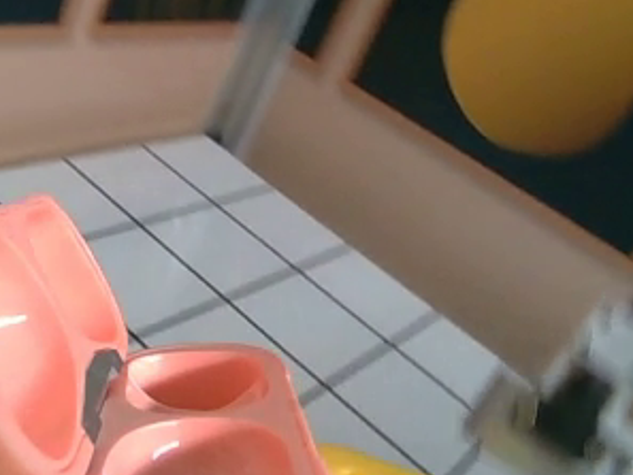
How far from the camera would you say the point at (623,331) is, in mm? 233
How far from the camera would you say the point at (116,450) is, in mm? 72
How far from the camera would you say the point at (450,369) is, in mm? 704
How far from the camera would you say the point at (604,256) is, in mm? 769
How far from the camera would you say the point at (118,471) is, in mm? 71
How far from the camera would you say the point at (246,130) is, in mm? 923
